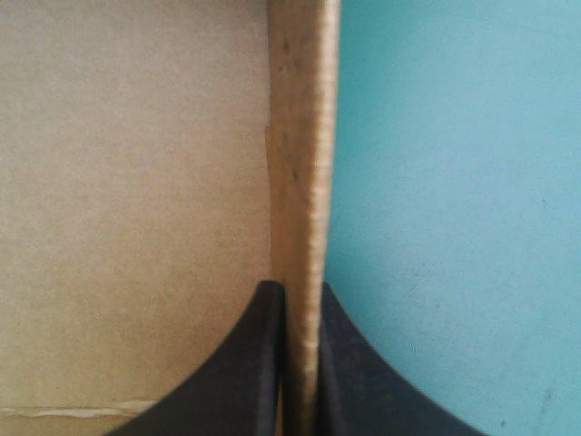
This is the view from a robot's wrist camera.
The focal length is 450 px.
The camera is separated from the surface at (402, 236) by 376 mm.
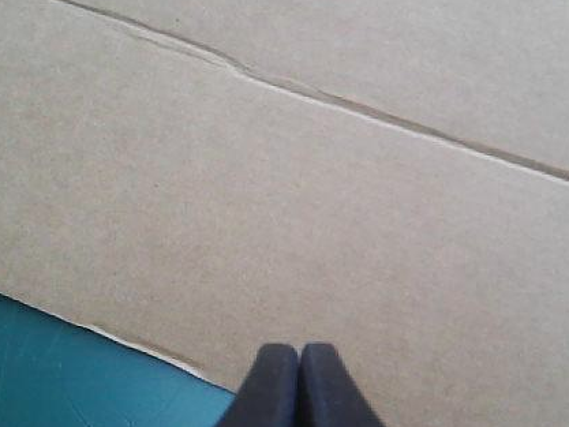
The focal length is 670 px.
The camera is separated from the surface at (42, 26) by 259 mm.
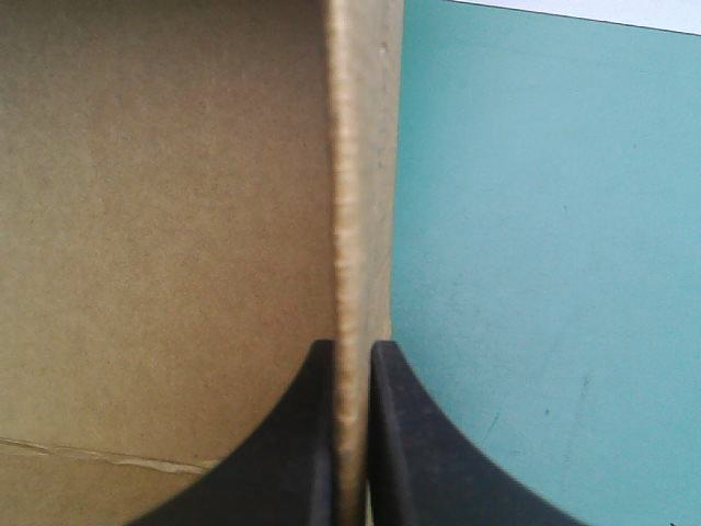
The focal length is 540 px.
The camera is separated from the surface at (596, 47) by 529 mm.
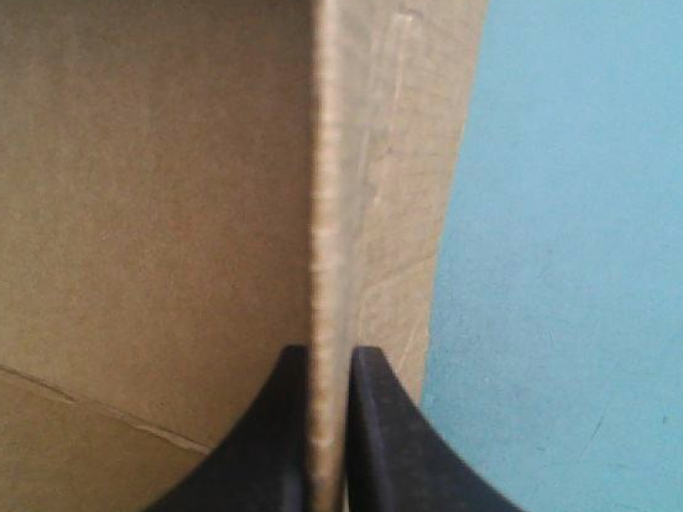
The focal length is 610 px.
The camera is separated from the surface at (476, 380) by 380 mm.
